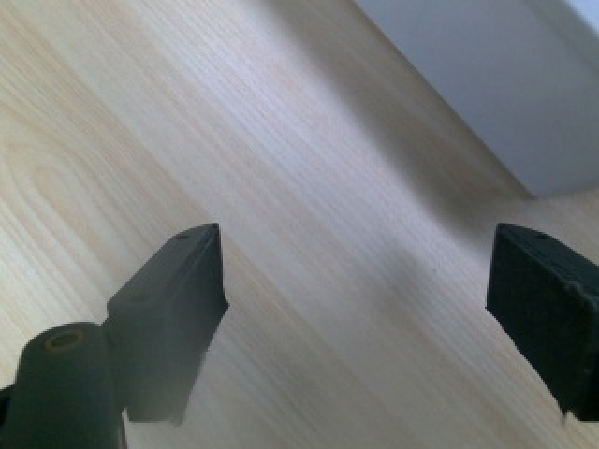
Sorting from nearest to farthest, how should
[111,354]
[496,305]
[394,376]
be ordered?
[111,354] → [496,305] → [394,376]

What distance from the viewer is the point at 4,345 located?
15.1 cm

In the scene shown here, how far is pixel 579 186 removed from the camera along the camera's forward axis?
11.5 centimetres

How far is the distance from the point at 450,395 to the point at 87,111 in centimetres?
16.9

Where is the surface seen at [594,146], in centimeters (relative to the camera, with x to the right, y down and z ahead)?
(7.5, -2.0, 9.9)

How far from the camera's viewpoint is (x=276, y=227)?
0.149 metres

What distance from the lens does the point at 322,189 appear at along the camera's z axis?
14.9cm

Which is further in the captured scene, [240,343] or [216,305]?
[240,343]

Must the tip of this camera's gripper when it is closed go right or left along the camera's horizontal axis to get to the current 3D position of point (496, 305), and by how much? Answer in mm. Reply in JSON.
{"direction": "right", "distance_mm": 32}

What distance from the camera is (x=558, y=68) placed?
0.090m

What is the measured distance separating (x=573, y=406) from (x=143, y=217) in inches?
5.47

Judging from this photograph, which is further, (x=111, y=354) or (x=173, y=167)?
(x=173, y=167)

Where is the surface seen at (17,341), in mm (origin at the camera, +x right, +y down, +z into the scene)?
(-101, 42, 151)

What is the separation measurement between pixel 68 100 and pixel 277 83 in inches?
3.14

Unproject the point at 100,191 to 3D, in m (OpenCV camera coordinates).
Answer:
(-0.073, -0.012, 0.154)

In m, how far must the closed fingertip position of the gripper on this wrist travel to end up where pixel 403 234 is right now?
0.042

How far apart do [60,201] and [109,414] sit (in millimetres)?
125

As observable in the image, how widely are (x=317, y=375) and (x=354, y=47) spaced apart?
0.122m

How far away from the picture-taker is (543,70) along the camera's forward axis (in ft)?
0.309

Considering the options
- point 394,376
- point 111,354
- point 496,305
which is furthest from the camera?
point 394,376

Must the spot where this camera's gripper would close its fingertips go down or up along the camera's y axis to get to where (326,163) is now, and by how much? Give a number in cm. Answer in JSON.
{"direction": "up", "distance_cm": 2.9}

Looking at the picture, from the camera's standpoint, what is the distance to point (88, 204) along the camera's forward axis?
15.4 centimetres

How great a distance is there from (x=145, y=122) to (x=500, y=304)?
0.135 metres

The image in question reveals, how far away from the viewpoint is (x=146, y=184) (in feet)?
0.503

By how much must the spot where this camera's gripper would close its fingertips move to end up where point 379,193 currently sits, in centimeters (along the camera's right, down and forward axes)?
(1.4, -1.8, 3.7)

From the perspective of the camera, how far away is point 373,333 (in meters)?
0.144

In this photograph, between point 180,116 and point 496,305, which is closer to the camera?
point 496,305
